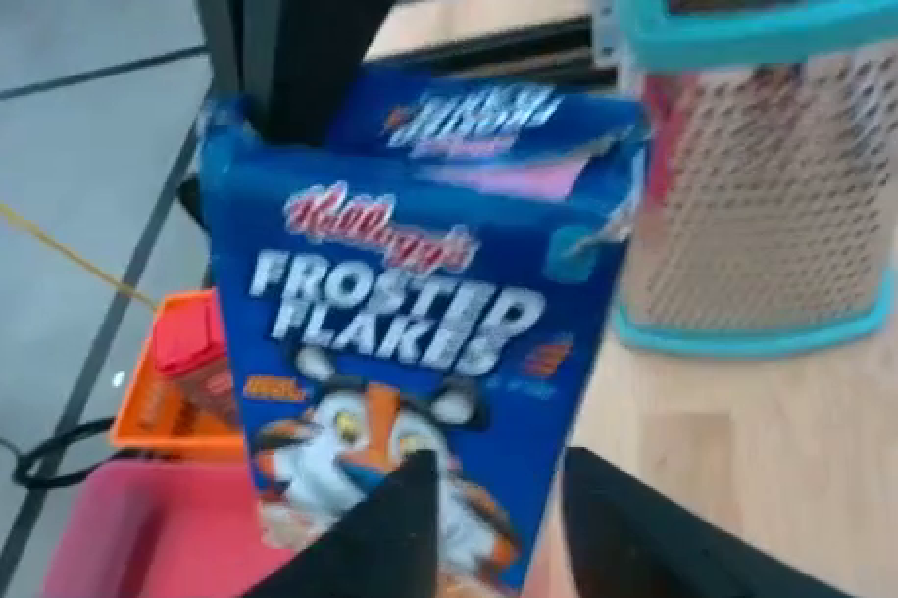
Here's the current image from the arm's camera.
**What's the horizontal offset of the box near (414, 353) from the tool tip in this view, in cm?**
1.4 left

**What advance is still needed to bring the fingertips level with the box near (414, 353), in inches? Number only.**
0.6

